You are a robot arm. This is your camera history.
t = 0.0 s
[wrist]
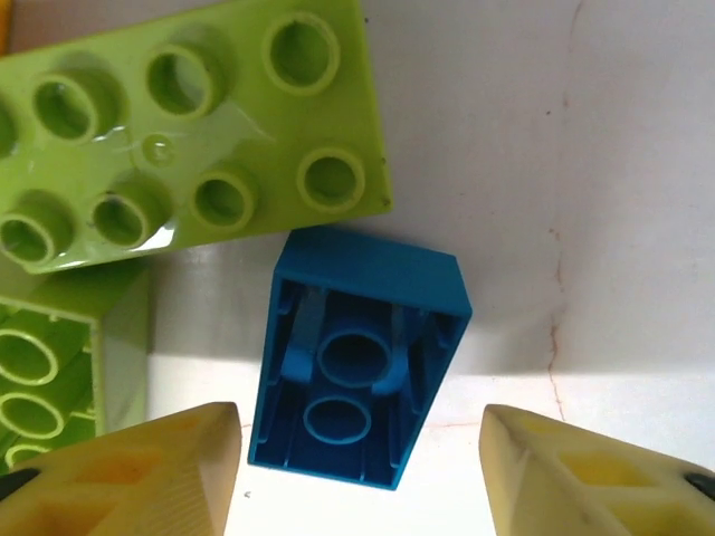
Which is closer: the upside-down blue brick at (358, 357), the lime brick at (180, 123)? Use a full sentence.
Between the lime brick at (180, 123) and the upside-down blue brick at (358, 357), the nearer to the camera turns out to be the lime brick.
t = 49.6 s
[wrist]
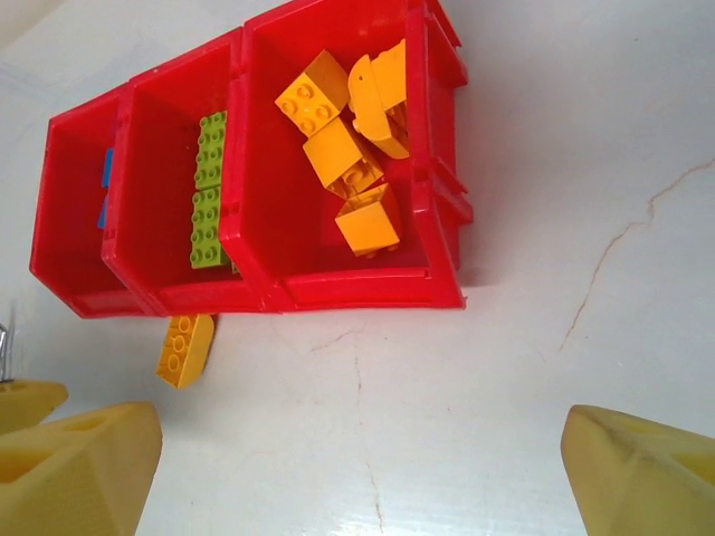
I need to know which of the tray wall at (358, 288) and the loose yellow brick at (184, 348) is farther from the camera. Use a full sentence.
In terms of distance to the camera, between the tray wall at (358, 288) and the loose yellow brick at (184, 348) the larger belongs to the loose yellow brick.
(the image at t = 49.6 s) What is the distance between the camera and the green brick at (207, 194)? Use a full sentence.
Along the camera's viewing axis, the green brick at (207, 194) is 346 mm out.
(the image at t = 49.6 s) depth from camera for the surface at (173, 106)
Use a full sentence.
From the lens, the surface at (173, 106) is about 350 mm away.
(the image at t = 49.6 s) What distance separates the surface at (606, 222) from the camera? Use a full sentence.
Along the camera's viewing axis, the surface at (606, 222) is 225 mm out.
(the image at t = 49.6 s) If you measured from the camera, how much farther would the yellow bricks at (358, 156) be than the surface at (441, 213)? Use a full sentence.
The depth gap between the surface at (441, 213) and the farther yellow bricks at (358, 156) is 54 mm.
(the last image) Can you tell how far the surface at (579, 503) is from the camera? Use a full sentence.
The range from the camera to the surface at (579, 503) is 89 mm.
